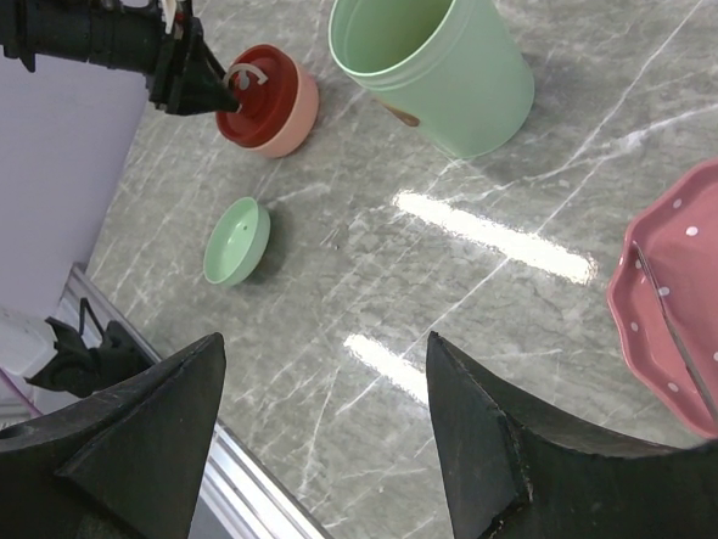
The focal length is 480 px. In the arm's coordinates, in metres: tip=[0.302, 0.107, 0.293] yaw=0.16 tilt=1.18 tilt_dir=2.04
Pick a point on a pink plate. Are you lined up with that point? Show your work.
Pink plate: pixel (676, 232)
Going straight down, the gripper lands at: (554, 368)
Error right in the picture ≈ 0.089 m
Error up in the picture ≈ 0.090 m
Picture right, in the arm's axes = (cos(yaw), sin(yaw)) = (cos(0.16), sin(0.16)) = (0.987, 0.159)
Picture up, in the arm's axes = (-sin(yaw), cos(yaw)) = (-0.159, 0.987)
Move = error right · picture right + error up · picture up = 0.089 · (0.987, 0.159) + 0.090 · (-0.159, 0.987) = (0.074, 0.103) m
New position = tip + move = (0.302, 0.107) + (0.074, 0.103) = (0.376, 0.210) m
Length of the move = √(0.074² + 0.103²) = 0.127 m
Lined up (within 0.02 m)? 0.127 ≥ 0.02, so no
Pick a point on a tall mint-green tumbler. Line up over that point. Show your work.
Tall mint-green tumbler: pixel (437, 57)
Going straight down, the gripper lands at: (554, 368)
Error right in the picture ≈ -0.019 m
Error up in the picture ≈ 0.195 m
Picture right, in the arm's axes = (cos(yaw), sin(yaw)) = (cos(0.16), sin(0.16)) = (0.987, 0.159)
Picture up, in the arm's axes = (-sin(yaw), cos(yaw)) = (-0.159, 0.987)
Move = error right · picture right + error up · picture up = -0.019 · (0.987, 0.159) + 0.195 · (-0.159, 0.987) = (-0.050, 0.189) m
New position = tip + move = (0.302, 0.107) + (-0.050, 0.189) = (0.252, 0.296) m
Length of the move = √((-0.050)² + 0.189²) = 0.196 m
Lined up already (within 0.02 m)? 0.196 ≥ 0.02, so no
